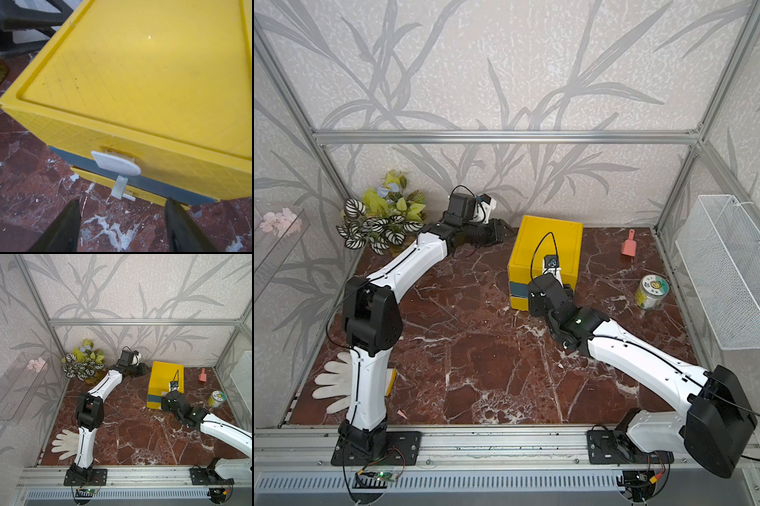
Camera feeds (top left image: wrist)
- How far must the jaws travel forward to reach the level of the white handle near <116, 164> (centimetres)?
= 2.3
